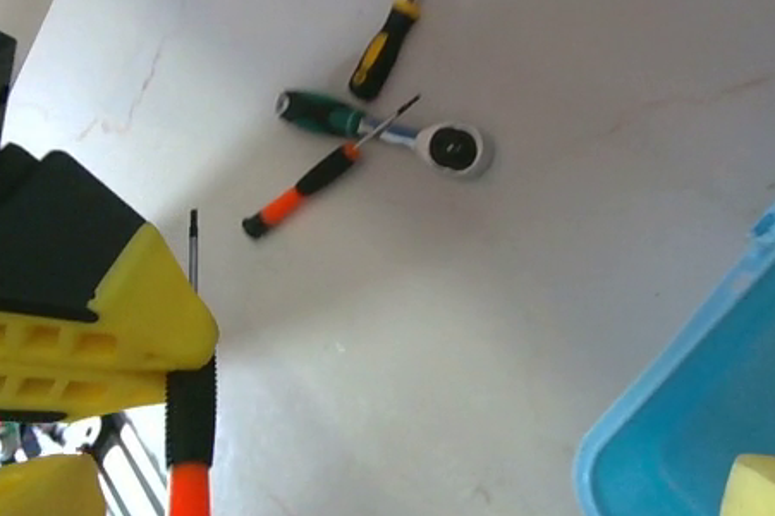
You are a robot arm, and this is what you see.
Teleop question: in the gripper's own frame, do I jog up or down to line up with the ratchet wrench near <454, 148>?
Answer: down
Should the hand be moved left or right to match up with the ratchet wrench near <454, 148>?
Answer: right
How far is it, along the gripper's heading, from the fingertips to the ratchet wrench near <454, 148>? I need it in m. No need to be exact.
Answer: 0.26
